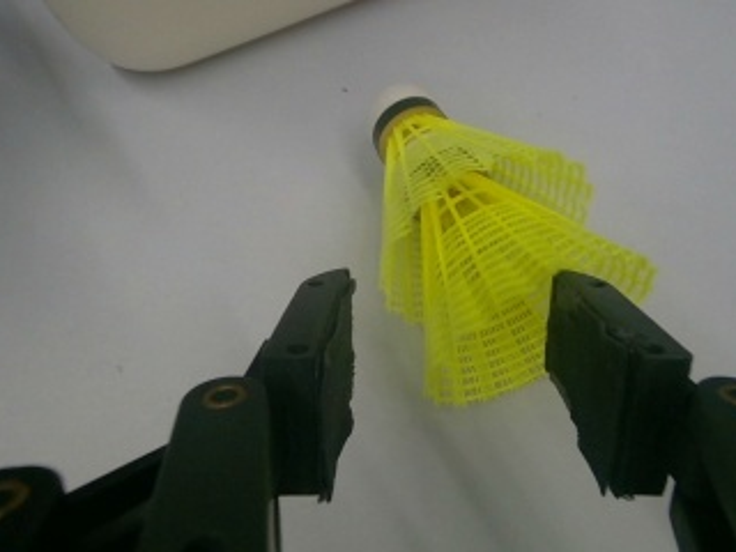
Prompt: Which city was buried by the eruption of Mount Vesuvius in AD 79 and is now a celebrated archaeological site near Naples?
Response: The city was Pompeii.

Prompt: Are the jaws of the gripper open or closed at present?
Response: The jaws of the gripper are open.

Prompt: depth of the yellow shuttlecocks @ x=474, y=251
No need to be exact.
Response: 5 in.

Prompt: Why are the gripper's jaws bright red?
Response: They are not red; they are dark, nearly black.

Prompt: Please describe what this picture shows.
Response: The picture shows the open, dark jaws of a gripper near yellow mesh shuttlecocks that appear to be nested together on a pale surface, with part of a cream-coloured object at the top left.

